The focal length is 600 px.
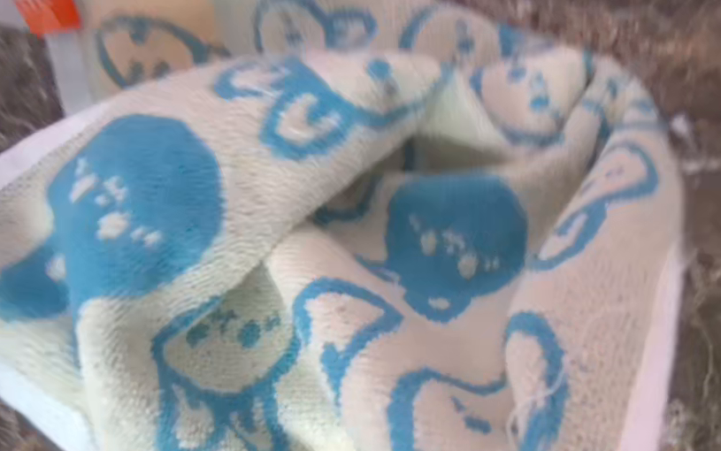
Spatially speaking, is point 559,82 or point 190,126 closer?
point 190,126

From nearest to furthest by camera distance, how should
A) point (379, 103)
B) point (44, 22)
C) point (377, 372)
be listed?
point (377, 372) < point (379, 103) < point (44, 22)

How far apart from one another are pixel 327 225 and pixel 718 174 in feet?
0.484

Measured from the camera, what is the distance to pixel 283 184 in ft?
0.530

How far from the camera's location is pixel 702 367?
0.197 metres

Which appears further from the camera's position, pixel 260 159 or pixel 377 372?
pixel 260 159

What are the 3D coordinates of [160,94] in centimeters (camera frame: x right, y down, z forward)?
(-5.0, -3.1, 17.7)

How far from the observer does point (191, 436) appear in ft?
0.476

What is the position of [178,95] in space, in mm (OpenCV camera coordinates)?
(-45, -31, 175)

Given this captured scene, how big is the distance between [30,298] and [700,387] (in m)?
0.209

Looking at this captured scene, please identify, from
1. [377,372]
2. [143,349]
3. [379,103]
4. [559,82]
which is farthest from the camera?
[559,82]

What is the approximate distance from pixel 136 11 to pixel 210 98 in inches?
5.93

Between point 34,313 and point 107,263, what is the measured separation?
0.024 metres

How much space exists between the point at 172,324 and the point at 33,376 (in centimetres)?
3.4

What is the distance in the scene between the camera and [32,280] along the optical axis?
0.167m

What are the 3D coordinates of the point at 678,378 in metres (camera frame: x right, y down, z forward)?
(0.119, 0.054, 0.201)

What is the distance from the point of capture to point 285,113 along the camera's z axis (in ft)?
0.557

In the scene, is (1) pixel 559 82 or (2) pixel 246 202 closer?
(2) pixel 246 202

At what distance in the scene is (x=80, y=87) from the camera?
32.2 cm

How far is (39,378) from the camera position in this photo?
6.28 inches

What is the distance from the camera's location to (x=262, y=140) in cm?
16.6

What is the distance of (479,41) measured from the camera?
25.4 centimetres
